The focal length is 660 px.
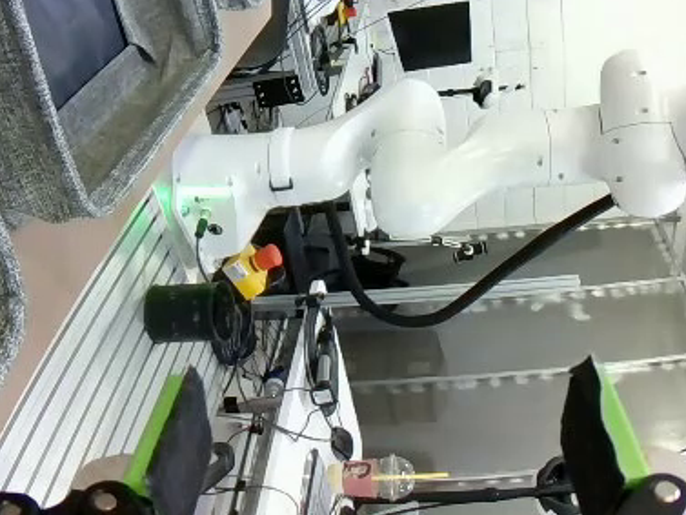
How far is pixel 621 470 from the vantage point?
102mm

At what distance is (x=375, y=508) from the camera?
1.291 m

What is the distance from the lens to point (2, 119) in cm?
30.3

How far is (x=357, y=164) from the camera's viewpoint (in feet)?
2.937

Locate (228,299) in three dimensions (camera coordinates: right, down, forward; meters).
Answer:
(-0.166, 0.062, 0.947)

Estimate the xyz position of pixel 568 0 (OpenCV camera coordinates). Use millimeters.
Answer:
(1227, -1376, 3240)

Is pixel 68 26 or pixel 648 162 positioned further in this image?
pixel 648 162

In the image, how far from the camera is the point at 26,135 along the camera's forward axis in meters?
0.307

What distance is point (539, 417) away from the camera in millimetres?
3135

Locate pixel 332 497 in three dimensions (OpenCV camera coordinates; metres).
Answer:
(-0.021, 0.465, 1.220)

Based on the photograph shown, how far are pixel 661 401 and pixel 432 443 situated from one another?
1.188 metres

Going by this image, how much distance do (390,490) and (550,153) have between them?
78.0 centimetres

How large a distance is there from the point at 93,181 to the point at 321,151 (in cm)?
52.4

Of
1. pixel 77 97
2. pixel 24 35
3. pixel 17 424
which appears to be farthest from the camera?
pixel 17 424

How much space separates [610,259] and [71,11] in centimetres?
385.9

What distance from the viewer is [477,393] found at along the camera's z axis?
3.332 metres

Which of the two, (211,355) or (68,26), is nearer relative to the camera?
(68,26)

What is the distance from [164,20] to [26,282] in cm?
27.1

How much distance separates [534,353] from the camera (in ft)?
11.299

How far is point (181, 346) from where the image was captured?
0.942 meters

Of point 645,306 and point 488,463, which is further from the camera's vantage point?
point 645,306

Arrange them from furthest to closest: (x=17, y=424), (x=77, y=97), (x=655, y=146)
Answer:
(x=655, y=146)
(x=17, y=424)
(x=77, y=97)

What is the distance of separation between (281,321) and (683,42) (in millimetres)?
3147
